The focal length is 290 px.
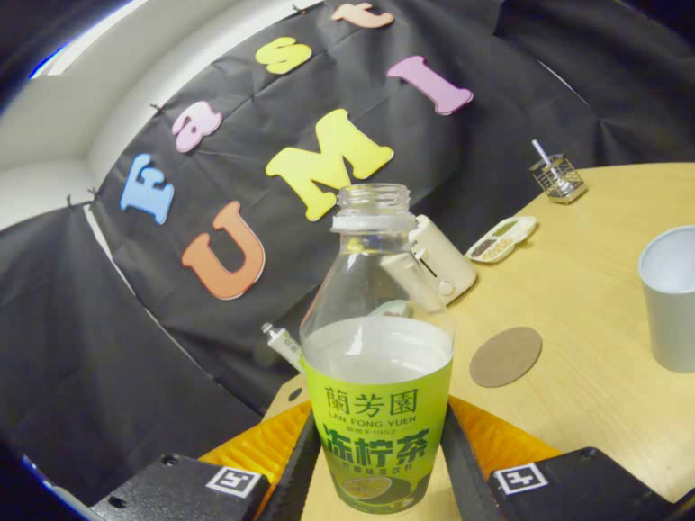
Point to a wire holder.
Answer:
[559,178]

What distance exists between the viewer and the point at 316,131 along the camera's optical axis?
83.7cm

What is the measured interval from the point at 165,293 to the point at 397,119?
1.080m

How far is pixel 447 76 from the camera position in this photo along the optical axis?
2.321ft

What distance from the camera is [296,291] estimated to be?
91.4cm

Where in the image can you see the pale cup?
[686, 301]

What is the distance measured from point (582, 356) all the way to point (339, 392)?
26.1cm

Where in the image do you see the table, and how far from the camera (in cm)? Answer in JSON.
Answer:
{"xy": [609, 405], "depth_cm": 12.9}

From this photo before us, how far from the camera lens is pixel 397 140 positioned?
2.572 ft

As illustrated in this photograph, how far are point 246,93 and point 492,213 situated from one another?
3.242ft

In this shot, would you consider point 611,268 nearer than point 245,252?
Yes

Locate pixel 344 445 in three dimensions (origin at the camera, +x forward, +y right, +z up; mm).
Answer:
(94, -4, -85)

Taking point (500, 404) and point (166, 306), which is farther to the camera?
point (166, 306)

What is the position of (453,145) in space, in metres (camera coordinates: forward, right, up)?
(0.744, 0.294, 0.394)

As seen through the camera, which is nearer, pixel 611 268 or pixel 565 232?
pixel 611 268

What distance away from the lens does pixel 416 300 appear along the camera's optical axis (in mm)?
100

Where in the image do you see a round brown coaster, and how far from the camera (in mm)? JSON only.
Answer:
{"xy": [506, 356], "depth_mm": 293}

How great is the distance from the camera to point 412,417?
0.287 feet

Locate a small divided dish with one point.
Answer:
(501,238)

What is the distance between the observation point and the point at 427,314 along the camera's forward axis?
0.324 ft

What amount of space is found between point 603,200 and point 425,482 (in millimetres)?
611

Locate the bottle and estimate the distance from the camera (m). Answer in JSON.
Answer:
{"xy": [377, 378], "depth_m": 0.087}

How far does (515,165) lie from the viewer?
2.360 feet
